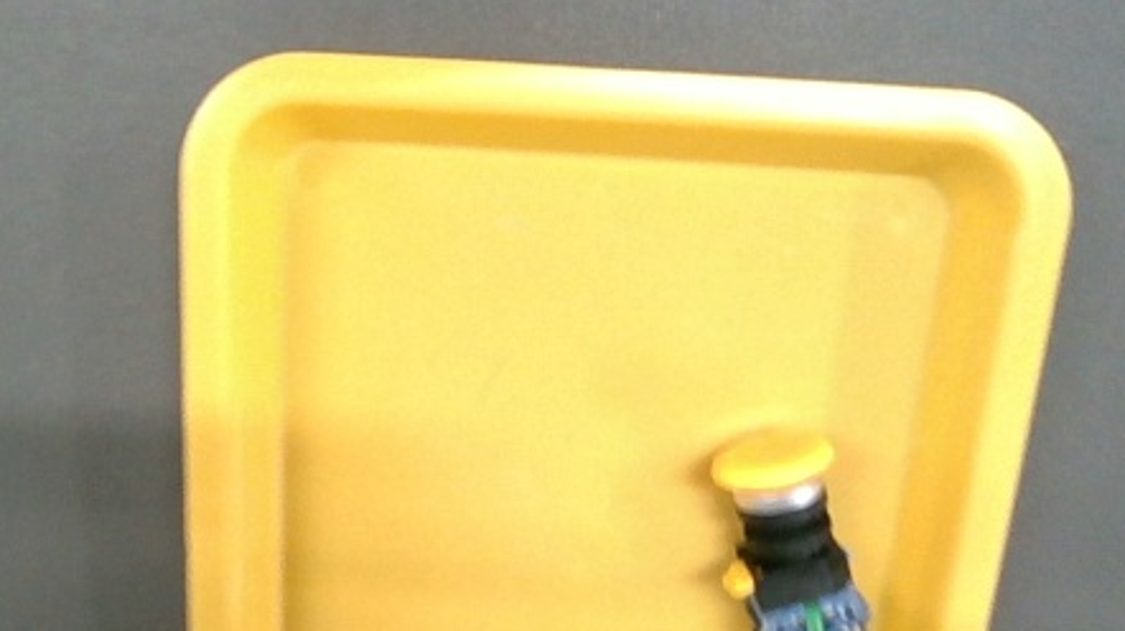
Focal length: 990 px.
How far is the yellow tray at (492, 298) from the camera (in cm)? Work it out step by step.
Actual span: about 26.5 cm
Edge pixels: (185, 389), (1006, 524)
Apparent span = sqrt((1006 - 185)^2 + (524 - 389)^2) = 832 px
Depth = focal length * actual span / apparent span = 990 * 26.5 / 832 = 31.5 cm
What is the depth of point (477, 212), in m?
0.323
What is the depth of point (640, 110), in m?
0.287
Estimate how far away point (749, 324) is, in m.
0.327
